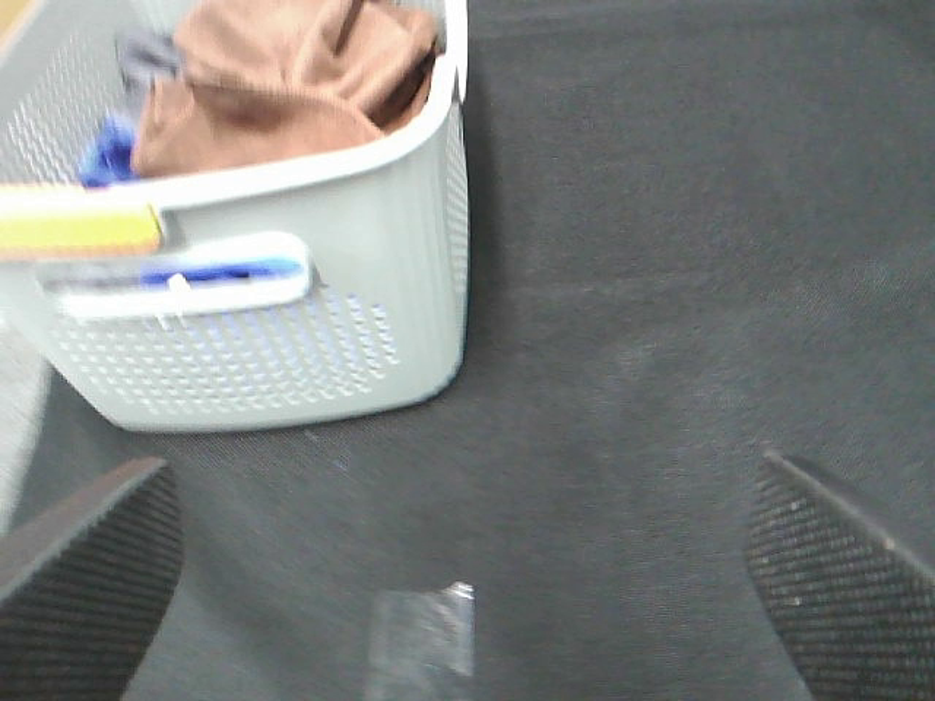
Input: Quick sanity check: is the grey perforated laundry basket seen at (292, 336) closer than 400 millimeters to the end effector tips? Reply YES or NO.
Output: YES
